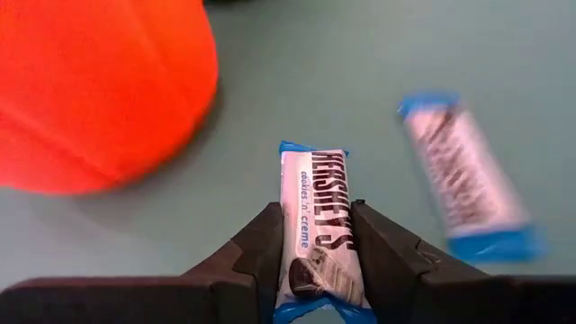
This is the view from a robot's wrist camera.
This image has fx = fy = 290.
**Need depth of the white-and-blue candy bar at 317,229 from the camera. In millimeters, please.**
That's 90 mm.

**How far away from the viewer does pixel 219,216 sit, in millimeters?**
I'd say 150 mm.

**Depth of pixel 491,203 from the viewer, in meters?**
I'd estimate 0.131 m.

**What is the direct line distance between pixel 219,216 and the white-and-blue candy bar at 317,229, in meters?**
It comes to 0.075 m.

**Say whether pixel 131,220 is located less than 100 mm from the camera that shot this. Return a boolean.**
False

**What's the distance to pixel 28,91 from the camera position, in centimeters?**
9.6 cm, roughly.

